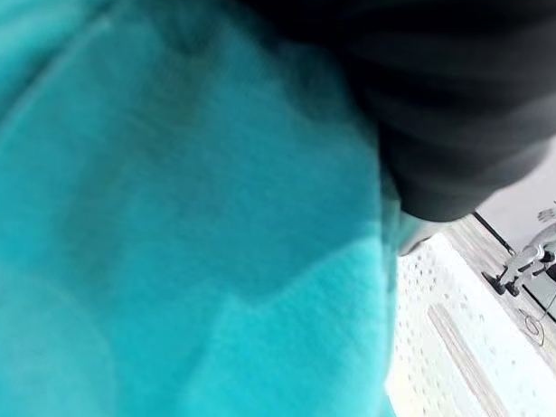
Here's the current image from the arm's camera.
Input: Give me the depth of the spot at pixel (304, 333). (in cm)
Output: 6.5
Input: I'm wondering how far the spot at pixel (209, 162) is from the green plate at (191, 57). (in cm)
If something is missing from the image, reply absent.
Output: absent
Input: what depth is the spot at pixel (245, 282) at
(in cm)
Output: 6.7
